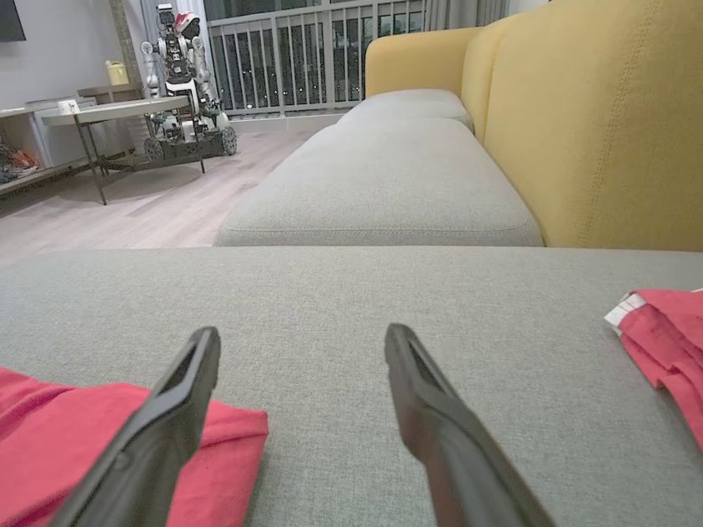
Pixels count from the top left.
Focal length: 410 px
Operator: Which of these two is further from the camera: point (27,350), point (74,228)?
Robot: Point (74,228) is more distant.
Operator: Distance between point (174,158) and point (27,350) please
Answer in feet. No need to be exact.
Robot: They're about 9 ft apart.
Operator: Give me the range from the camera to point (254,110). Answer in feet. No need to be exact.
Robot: 14 ft, roughly.
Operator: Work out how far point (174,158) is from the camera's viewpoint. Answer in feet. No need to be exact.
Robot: About 9 ft.
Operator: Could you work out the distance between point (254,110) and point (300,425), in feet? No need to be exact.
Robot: Somewhere around 15 ft.
